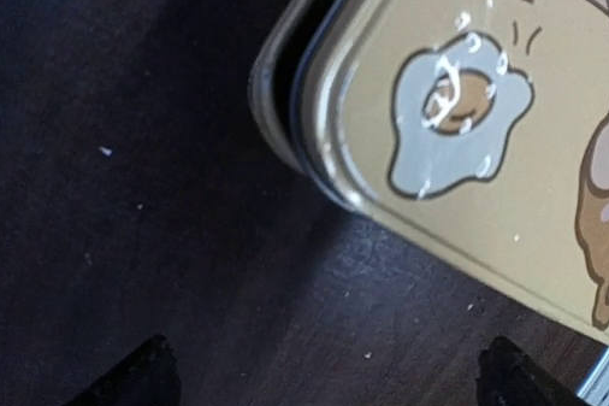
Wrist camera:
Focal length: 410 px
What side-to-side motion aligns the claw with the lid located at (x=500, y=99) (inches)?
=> right: 1.3
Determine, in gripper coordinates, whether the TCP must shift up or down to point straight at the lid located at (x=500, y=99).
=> up
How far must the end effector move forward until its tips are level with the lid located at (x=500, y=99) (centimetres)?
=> 0.9
